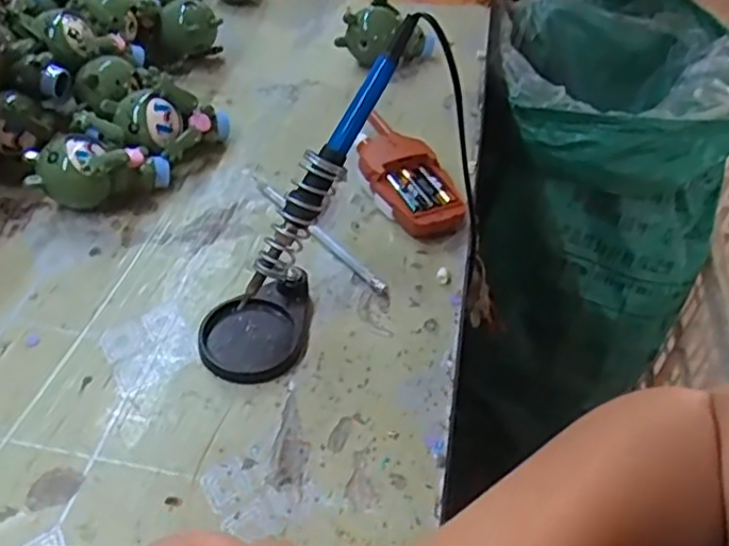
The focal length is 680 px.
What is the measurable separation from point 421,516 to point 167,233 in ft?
0.95

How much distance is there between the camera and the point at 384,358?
45.8cm

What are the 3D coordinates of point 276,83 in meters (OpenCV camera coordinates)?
(-0.091, -0.194, 0.693)

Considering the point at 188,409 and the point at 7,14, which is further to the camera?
the point at 7,14

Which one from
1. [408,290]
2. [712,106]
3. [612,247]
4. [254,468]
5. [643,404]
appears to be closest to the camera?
[643,404]

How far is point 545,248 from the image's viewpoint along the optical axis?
0.87 m

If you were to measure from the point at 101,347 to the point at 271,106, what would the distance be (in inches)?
12.60

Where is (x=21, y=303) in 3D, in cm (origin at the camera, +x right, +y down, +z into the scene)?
(-23.8, 2.1, 47.1)

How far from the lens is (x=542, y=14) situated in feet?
3.15

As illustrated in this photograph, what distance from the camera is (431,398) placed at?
1.435ft

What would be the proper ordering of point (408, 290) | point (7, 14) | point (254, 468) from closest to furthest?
point (254, 468), point (408, 290), point (7, 14)

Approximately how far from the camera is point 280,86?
688 millimetres

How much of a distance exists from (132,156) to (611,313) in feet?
2.06

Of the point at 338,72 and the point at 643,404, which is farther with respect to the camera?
the point at 338,72

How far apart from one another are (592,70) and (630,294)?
361 mm

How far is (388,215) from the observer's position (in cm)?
55.3

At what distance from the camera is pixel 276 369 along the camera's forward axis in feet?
1.45

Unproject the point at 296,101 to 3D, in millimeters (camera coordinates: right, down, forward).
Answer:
(-68, -172, 678)

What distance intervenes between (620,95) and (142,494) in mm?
943

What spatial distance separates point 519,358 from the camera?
905 mm

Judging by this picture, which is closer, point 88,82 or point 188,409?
point 188,409

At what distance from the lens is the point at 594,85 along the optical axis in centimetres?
104.5

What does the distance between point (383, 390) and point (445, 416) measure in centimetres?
4.3
